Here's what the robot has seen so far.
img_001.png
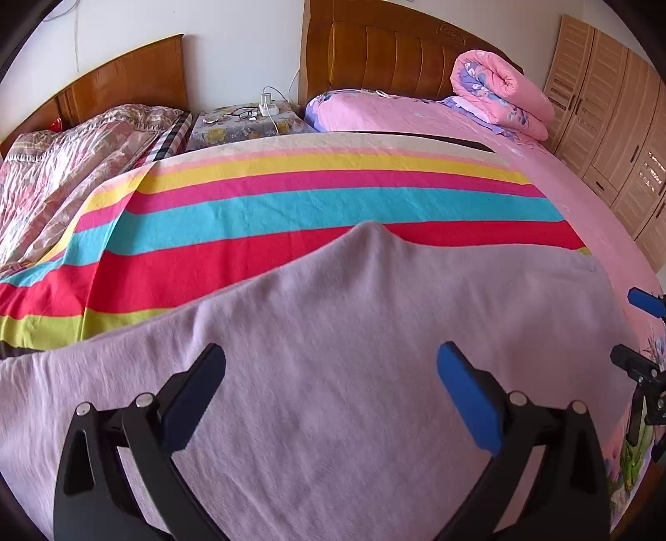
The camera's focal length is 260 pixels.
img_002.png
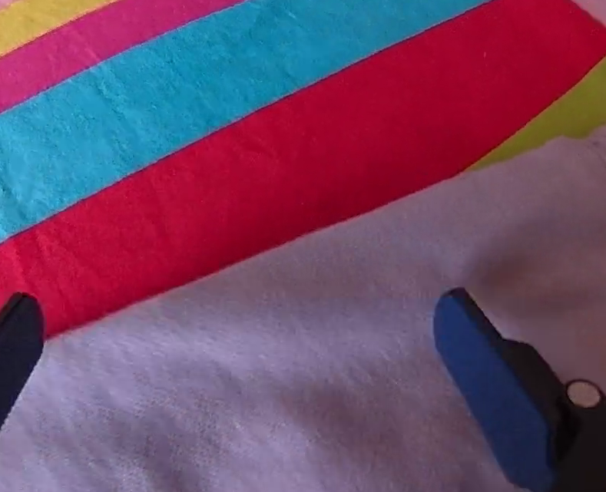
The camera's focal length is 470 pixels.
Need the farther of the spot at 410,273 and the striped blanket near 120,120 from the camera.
It would be the striped blanket near 120,120.

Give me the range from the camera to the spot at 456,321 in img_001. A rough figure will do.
Approximately 18 cm.

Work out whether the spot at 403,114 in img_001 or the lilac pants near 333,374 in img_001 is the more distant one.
The spot at 403,114 in img_001 is the farther one.

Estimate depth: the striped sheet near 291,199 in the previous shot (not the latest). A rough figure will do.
The depth is 26 cm.

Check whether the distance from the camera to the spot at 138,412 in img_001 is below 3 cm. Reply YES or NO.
NO

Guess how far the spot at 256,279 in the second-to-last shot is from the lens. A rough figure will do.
17 cm.

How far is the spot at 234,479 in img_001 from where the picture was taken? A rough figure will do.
11 cm, roughly.

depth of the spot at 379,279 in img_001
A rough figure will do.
19 cm or so.

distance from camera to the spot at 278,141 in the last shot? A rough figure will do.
17 cm.

